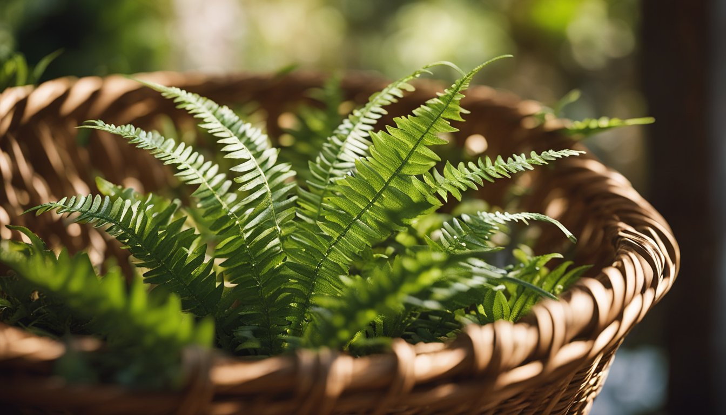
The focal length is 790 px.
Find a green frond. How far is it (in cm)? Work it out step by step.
Pixel: (378, 192)
Opposite edges: (300, 307), (485, 63)
Apparent span = √((485 − 300)² + (307 − 63)²) = 306 px
Actual span ≈ 24.0 cm
Distance from the camera = focal length × actual span / apparent span = 790 × 24.0 / 306 = 62.0 cm
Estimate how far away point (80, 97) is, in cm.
81.4
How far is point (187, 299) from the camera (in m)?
0.621
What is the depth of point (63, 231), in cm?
82.0
